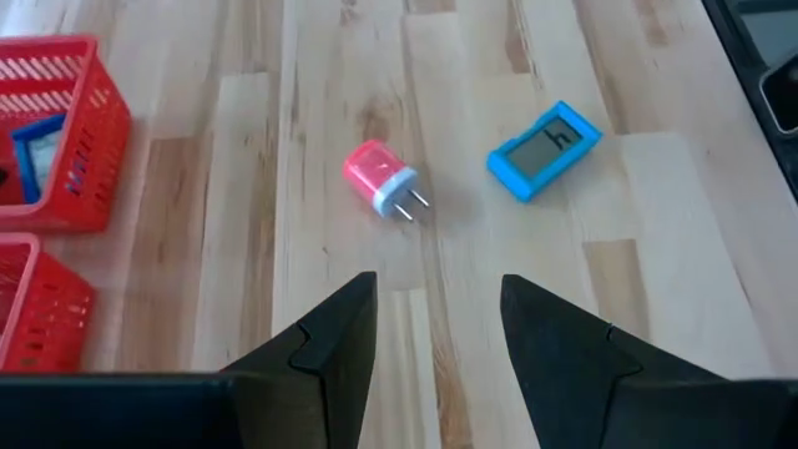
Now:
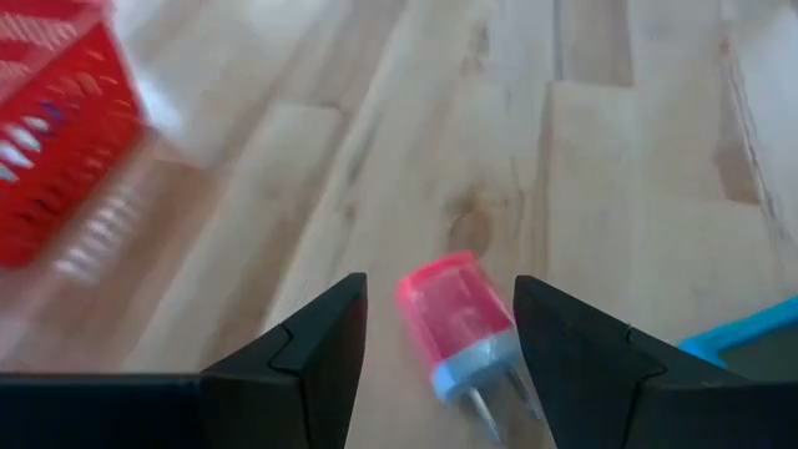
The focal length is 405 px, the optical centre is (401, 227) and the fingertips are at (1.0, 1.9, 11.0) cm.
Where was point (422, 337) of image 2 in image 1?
[362, 186]
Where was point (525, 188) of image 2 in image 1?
[401, 96]
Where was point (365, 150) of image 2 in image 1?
[296, 96]
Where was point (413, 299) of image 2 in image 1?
[353, 170]
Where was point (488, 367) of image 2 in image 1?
[397, 188]
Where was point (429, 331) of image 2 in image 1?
[366, 181]
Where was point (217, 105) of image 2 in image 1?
[180, 91]
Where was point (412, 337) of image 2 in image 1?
[357, 189]
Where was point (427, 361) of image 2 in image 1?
[368, 196]
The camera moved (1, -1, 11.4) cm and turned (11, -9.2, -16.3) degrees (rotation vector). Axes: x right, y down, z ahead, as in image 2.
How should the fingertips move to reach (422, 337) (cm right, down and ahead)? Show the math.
In image 1: (362, 186)
Lens distortion: small
With the camera's turn undone = (362, 186) rotated by (-11, 9.2, 16.3) degrees = (429, 263)
Parallax in y = 263 − 337 = -74 px
Pixels from centre = 263 − 227 = 36 px
Depth = (focal length × move down − pixels from centre × move ahead) ÷ parallax = (405 × (-1) − 36 × 11.4) ÷ (-74) = (-405 − 410.4) ÷ (-74) = -815.4 ÷ (-74) = 11.0 cm
Right of the camera = (x − centre x) × depth ÷ focal length = (422 − 401) × 11.0 ÷ 405 = 0.6 cm
Down from the camera = (y − centre y) × depth ÷ focal length = (337 − 227) × 11.0 ÷ 405 = 3.0 cm
Offset = (right, down, depth) − fingertips = (0.6, 3.0, 11.0) − (1.0, 1.9, 11.0) = (-0.4, 1.1, 0.0) cm
Is that point where the fingertips would close? maybe
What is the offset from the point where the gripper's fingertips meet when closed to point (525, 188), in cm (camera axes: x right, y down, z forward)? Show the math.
In image 1: (401, 96)
Lens distortion: small
With the camera's turn undone = (401, 96) rotated by (-11, 9.2, 16.3) degrees = (490, 190)
Parallax in x = 490 − 525 = -35 px
Pixels from centre = 490 − 401 = 89 px
Depth = (focal length × move right − pixels from centre × move ahead) ÷ parallax = (405 × 1 − 89 × 11.4) ÷ (-35) = (405 − 1014.6) ÷ (-35) = -609.6 ÷ (-35) = 17.4 cm
Right of the camera = (x − centre x) × depth ÷ focal length = (525 − 401) × 17.4 ÷ 405 = 5.3 cm
Down from the camera = (y − centre y) × depth ÷ focal length = (188 − 227) × 17.4 ÷ 405 = -1.7 cm
Offset = (right, down, depth) − fingertips = (5.3, -1.7, 17.4) − (1.0, 1.9, 11.0) = (4.3, -3.6, 6.4) cm
Is that point where the fingertips would close? no
